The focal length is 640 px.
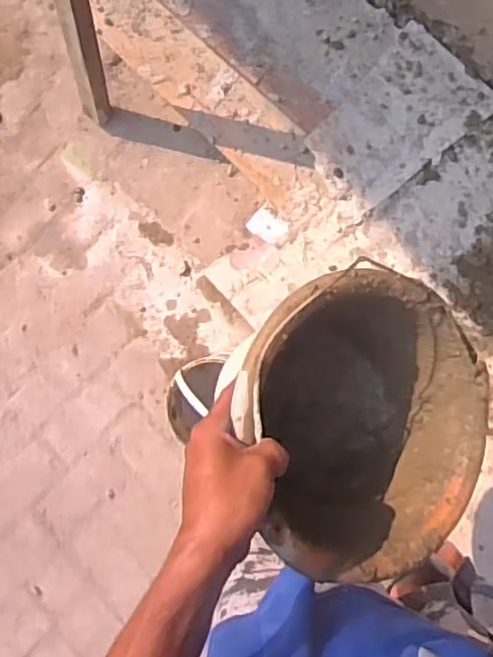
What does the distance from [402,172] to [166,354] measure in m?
0.591

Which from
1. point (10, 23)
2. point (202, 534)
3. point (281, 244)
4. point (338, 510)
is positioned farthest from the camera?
point (10, 23)

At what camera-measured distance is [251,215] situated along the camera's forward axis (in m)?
1.258

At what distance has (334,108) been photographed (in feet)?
3.733

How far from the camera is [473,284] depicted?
1066 millimetres

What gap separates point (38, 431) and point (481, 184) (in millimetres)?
983

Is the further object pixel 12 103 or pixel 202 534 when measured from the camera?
pixel 12 103

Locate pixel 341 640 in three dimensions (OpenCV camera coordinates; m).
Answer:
(0.075, 0.245, 0.525)

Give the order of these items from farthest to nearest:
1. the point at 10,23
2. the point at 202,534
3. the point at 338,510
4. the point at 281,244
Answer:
the point at 10,23 → the point at 281,244 → the point at 338,510 → the point at 202,534

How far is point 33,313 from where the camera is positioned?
53.59 inches

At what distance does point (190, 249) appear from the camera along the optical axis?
4.269 ft

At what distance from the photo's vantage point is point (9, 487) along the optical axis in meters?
1.328

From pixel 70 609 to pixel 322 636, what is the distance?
94.6 centimetres

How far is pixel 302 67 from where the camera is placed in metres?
1.149

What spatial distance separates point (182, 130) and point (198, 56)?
14.5 cm

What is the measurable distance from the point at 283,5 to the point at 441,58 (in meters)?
0.305

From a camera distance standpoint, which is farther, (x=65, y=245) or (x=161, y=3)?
(x=65, y=245)

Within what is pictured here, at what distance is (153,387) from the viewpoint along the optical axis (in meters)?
1.330

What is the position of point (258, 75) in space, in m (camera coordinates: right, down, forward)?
(0.023, -0.477, 1.171)

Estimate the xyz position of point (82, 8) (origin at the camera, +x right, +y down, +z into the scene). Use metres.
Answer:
(-0.272, -0.530, 1.017)

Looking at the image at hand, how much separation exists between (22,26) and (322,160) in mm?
714

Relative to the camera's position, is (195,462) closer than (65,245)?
Yes

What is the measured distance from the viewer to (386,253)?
3.628 feet
